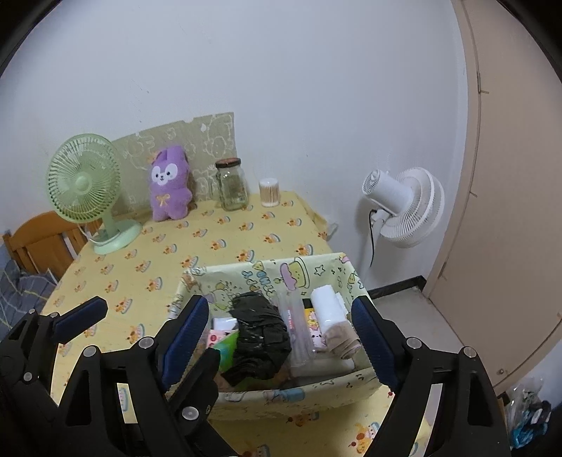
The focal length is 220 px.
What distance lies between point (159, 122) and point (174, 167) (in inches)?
6.64

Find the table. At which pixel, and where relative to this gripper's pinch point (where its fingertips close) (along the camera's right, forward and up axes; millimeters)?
(218, 253), offset (-126, 304, 11)

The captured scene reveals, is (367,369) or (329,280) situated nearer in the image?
(367,369)

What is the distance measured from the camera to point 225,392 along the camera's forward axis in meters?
0.182

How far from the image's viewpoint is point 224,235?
49.2 centimetres

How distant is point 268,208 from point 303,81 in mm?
422

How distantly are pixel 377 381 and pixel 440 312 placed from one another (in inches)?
51.59

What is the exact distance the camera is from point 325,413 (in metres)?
0.173

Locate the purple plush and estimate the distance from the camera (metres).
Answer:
(168, 186), 0.541 metres

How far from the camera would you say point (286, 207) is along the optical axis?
60.5 centimetres

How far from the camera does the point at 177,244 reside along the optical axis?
471 mm

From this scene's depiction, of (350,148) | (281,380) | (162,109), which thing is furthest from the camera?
(350,148)

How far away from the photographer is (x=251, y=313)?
0.189m

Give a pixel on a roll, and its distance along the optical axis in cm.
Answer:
(326, 306), 21.9 cm

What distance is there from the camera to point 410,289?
121.6cm

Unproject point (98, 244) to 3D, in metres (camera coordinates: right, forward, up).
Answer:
(-0.512, 0.454, -0.008)

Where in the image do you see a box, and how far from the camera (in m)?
[281, 397], 0.119 m

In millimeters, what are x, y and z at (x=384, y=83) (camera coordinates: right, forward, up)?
(376, 552, 561)

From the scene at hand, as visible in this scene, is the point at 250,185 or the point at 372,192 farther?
the point at 250,185

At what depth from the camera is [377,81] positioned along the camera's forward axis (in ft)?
1.795

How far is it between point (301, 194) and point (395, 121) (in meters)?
0.470
